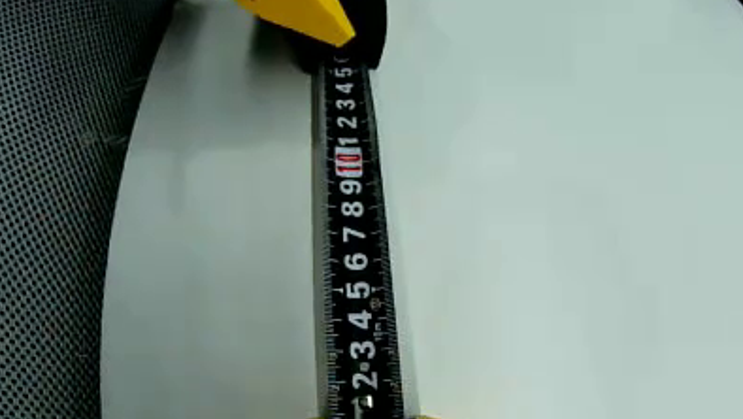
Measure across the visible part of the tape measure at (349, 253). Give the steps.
Actual size ≈ 2.1 cm
Endpoints: (319, 256), (387, 251)
Size in the image = √((387 - 319)² + (256 - 251)²) = 68 px
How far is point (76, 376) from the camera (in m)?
0.136
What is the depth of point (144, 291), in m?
0.141
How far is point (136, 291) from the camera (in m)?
0.141
